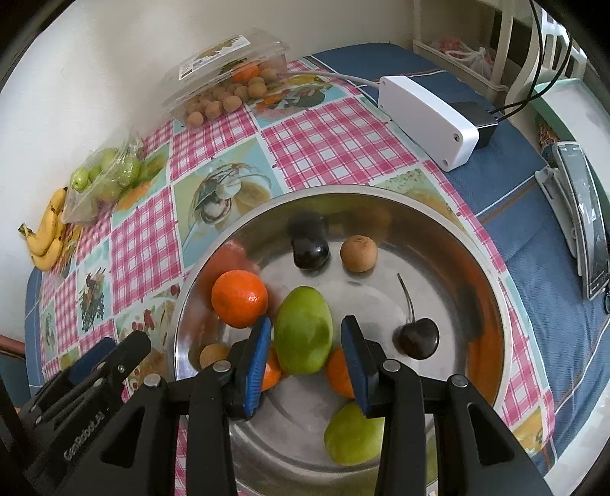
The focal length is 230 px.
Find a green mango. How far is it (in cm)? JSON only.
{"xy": [302, 330], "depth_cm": 12.8}
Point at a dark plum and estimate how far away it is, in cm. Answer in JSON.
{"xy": [310, 250], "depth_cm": 15.6}
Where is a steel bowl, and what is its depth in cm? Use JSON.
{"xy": [492, 282], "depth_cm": 11.0}
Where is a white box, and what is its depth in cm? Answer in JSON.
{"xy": [426, 114], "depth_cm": 15.5}
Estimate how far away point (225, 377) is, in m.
0.07
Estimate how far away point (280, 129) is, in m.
0.23
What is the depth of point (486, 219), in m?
0.15
